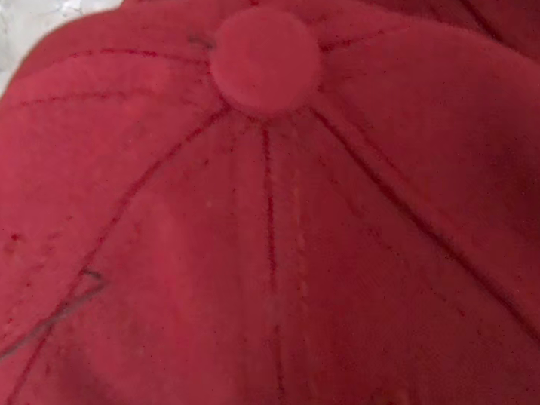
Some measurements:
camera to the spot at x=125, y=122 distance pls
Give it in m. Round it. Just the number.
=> 0.09
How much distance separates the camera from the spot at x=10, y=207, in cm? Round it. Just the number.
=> 10
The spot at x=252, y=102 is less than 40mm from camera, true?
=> no
